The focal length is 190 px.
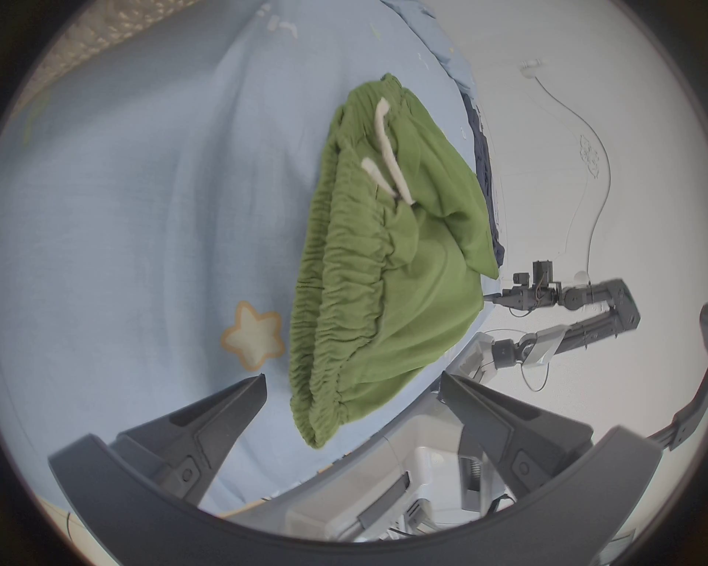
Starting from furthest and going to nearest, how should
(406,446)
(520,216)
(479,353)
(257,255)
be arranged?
1. (520,216)
2. (479,353)
3. (406,446)
4. (257,255)

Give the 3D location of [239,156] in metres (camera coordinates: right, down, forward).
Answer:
(-0.062, -0.069, 0.082)

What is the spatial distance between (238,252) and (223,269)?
0.011 m

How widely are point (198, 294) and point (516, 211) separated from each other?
114.7 centimetres

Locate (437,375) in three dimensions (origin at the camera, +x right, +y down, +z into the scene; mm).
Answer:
(140, 154, 284)

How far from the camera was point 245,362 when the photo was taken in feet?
0.301

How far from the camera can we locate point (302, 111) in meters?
0.104

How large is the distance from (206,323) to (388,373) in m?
0.128

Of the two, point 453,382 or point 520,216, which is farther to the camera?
point 520,216

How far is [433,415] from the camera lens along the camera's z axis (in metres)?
0.224

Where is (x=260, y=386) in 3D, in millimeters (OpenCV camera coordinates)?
(-46, 51, 82)

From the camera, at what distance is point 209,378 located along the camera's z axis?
0.077m

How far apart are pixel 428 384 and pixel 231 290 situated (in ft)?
0.953

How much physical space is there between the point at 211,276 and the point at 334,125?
133 millimetres

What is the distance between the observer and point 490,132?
0.735 m

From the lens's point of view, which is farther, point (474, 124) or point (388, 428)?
point (474, 124)

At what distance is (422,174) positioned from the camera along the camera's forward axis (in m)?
0.147

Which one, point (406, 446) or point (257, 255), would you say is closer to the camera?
point (257, 255)

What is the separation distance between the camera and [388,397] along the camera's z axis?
149mm

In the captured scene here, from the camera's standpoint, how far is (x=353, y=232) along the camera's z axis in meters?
0.094

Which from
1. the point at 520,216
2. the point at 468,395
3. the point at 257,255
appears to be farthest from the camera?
the point at 520,216

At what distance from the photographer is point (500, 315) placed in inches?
30.08

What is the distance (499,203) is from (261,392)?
1151 mm
